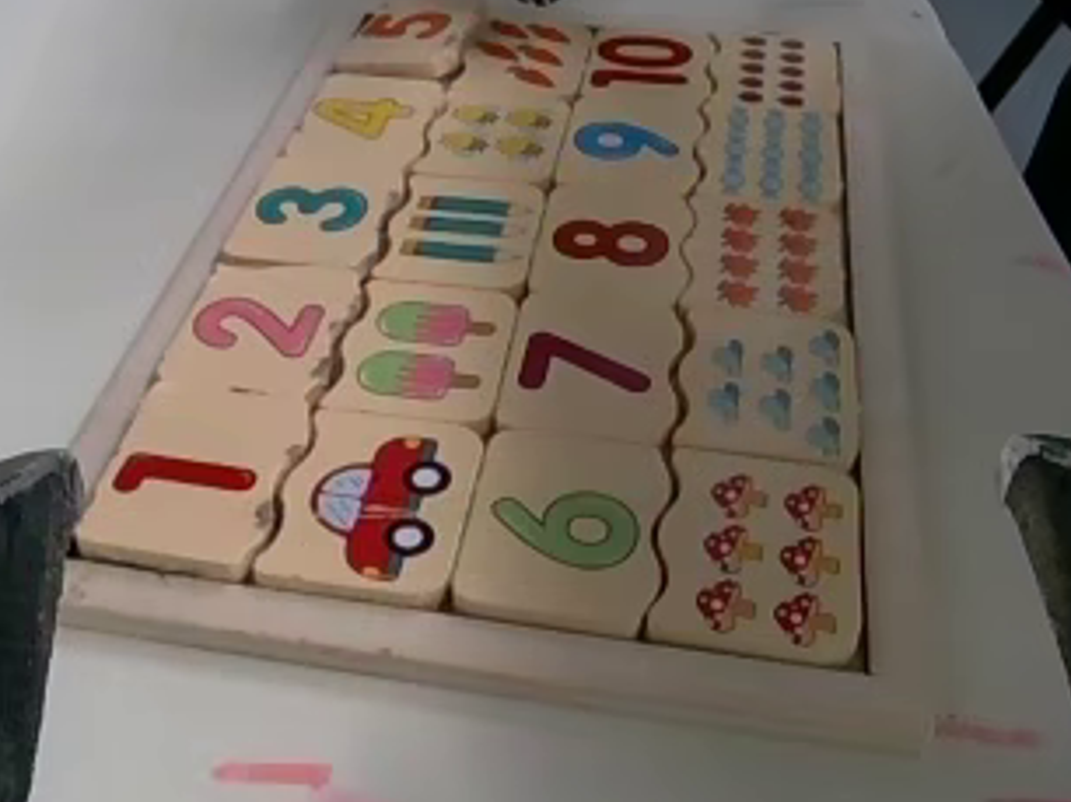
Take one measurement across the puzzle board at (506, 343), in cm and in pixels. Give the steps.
Real span ≈ 12.9 cm
Edges: (162, 295), (907, 400)
Apparent span = √((907 - 162)² + (400 - 295)²) = 752 px
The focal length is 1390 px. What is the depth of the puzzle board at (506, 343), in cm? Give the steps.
Depth = focal length · real span / apparent span = 1390 · 12.9 / 752 = 23.8 cm
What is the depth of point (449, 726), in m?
0.177
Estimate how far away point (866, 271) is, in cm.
25.0
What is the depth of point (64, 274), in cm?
26.0
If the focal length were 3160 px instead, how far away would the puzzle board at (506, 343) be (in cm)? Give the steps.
Depth = focal length · real span / apparent span = 3160 · 12.9 / 752 = 54.2 cm
